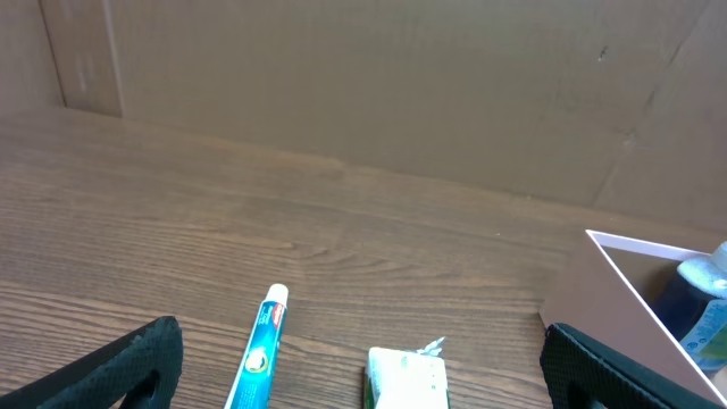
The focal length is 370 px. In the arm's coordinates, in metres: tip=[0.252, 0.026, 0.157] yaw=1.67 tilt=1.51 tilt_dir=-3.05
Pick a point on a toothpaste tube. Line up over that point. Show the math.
Toothpaste tube: at (261, 369)
Going straight down, the gripper lands: below the picture
Gap right in the picture ≈ -0.041 m
Gap up in the picture ≈ 0.095 m
Picture right, in the arm's axes = (cos(yaw), sin(yaw)) = (cos(1.67), sin(1.67)) = (-0.099, 0.995)
Picture up, in the arm's axes = (-sin(yaw), cos(yaw)) = (-0.995, -0.099)
Move = gap right × picture right + gap up × picture up = -0.041 × (-0.099, 0.995) + 0.095 × (-0.995, -0.099) = (-0.090, -0.050) m
New position = tip + move = (0.252, 0.026) + (-0.090, -0.050) = (0.162, -0.024) m
Length of the move = √((-0.090)² + (-0.050)²) = 0.103 m
Already lined up (within 0.02 m)? 0.103 ≥ 0.02, so no
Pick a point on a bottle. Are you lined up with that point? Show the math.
Bottle: at (690, 308)
Going straight down, the gripper lands: below the picture
Gap right in the picture ≈ 0.291 m
Gap up in the picture ≈ 0.155 m
Picture right, in the arm's axes = (cos(yaw), sin(yaw)) = (cos(1.67), sin(1.67)) = (-0.099, 0.995)
Picture up, in the arm's axes = (-sin(yaw), cos(yaw)) = (-0.995, -0.099)
Move = gap right × picture right + gap up × picture up = 0.291 × (-0.099, 0.995) + 0.155 × (-0.995, -0.099) = (-0.183, 0.274) m
New position = tip + move = (0.252, 0.026) + (-0.183, 0.274) = (0.069, 0.300) m
Length of the move = √((-0.183)² + 0.274²) = 0.329 m
Lined up (within 0.02 m)? 0.329 ≥ 0.02, so no
